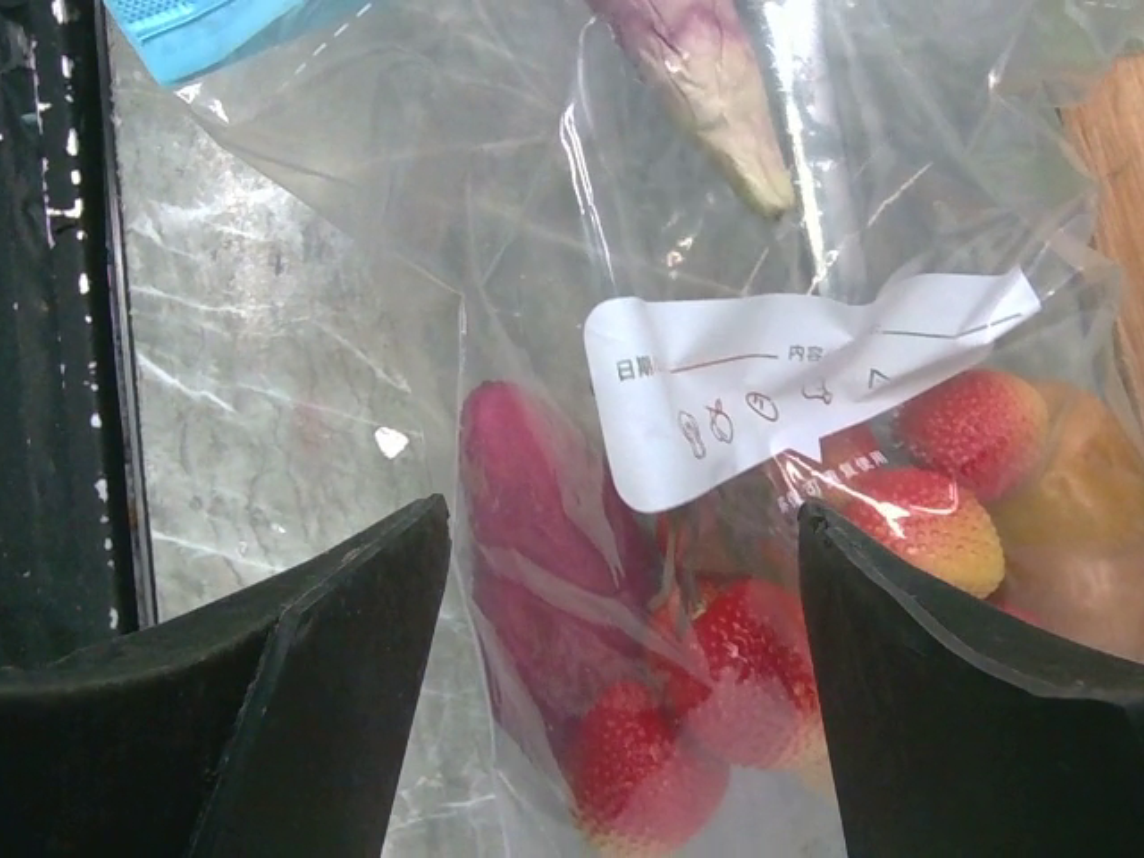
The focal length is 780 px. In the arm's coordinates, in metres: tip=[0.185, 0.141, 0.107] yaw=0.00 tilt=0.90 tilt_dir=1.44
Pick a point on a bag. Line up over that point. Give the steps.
Bag: at (719, 215)
Spot straight below the gripper: (582, 489)
Offset right in the picture: about 0.045 m
Offset up in the picture: about 0.091 m
Picture right, in the arm's axes = (cos(yaw), sin(yaw)) = (cos(0.00), sin(0.00)) = (1.000, 0.000)
Picture up, in the arm's axes = (-sin(yaw), cos(yaw)) = (0.000, 1.000)
Move = offset right * picture right + offset up * picture up = 0.045 * (1.000, 0.000) + 0.091 * (0.000, 1.000) = (0.045, 0.091) m
New position = tip + move = (0.185, 0.141) + (0.045, 0.091) = (0.230, 0.232) m
Length of the move = sqrt(0.045^2 + 0.091^2) = 0.102 m
Lined up already (within 0.02 m)? 0.102 >= 0.02, so no
